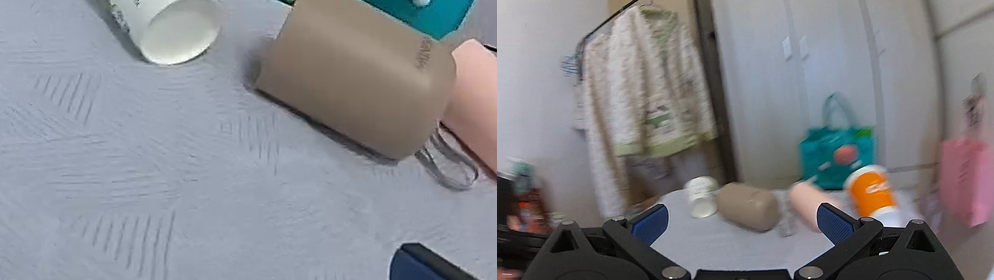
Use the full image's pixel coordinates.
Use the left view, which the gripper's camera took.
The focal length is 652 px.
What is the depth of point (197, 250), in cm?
27.1
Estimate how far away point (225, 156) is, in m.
0.331
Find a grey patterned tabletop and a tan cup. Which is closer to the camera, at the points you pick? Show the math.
Grey patterned tabletop: pixel (134, 187), depth: about 29.0 cm
Tan cup: pixel (356, 80), depth: about 34.8 cm
Depths: 29.0 < 34.8
Closer to the camera: grey patterned tabletop
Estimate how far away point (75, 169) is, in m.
0.288
